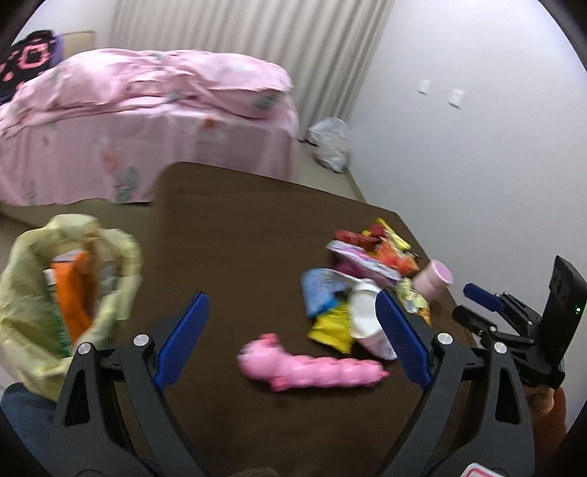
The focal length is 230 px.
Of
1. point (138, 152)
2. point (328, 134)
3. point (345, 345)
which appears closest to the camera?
point (345, 345)

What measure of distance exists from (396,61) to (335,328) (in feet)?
6.09

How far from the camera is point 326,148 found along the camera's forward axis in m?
1.75

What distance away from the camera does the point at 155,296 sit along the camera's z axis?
17.9cm

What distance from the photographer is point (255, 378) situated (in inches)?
5.81

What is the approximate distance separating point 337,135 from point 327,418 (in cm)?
190.2

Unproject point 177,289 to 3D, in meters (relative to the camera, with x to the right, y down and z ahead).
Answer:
(-0.111, 0.053, 0.196)

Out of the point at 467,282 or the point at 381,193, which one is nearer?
the point at 467,282

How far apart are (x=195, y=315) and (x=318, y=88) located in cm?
227.8

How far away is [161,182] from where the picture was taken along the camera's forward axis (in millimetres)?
309

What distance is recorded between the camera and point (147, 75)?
1.269 ft

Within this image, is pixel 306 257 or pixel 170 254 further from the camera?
pixel 306 257

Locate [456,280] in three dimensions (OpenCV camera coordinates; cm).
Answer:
(65.9, 18.4, 71.1)

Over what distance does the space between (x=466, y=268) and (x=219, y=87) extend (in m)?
0.98

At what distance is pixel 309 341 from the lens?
21.2 cm

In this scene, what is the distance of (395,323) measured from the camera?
0.09m

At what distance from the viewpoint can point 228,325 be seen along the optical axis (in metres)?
0.19

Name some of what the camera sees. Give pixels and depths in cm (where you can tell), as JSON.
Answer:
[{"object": "crumpled white plastic bag", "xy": [330, 143], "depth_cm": 173.4}, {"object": "pink caterpillar-shaped toy", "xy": [307, 367], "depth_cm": 16.3}, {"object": "yellow-green trash bag", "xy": [69, 294]}]
